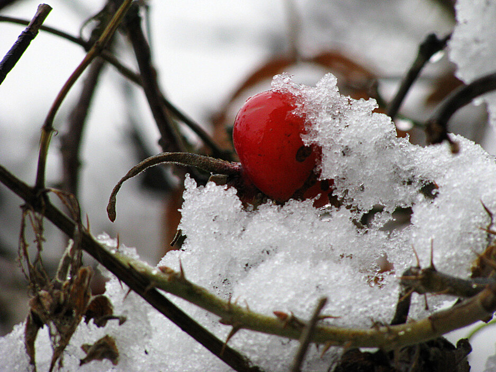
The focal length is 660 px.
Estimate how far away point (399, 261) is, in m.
0.08
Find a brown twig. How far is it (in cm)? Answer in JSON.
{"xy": [150, 80], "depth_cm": 10.4}
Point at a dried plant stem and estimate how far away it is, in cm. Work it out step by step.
Location: (177, 161)
Opposite edges: (111, 190), (237, 163)
Apparent span = √((237 − 111)² + (190 − 163)²) = 129 px
True span ≈ 1.6 cm
Depth = focal length × true span / apparent span = 660 × 1.6 / 129 = 8.2 cm
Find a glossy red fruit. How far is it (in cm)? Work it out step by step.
Location: (274, 146)
Opposite edges: (256, 94), (291, 197)
Apparent span = √((291 − 256)² + (197 − 94)²) = 109 px
True span ≈ 1.4 cm
Depth = focal length × true span / apparent span = 660 × 1.4 / 109 = 8.5 cm
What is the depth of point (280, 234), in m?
0.08
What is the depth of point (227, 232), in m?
0.08
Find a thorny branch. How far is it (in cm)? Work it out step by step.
Location: (416, 69)
Opposite edges: (388, 115), (448, 34)
Apparent span = √((448 − 388)² + (115 − 34)²) = 101 px
True span ≈ 1.6 cm
Depth = focal length × true span / apparent span = 660 × 1.6 / 101 = 10.5 cm
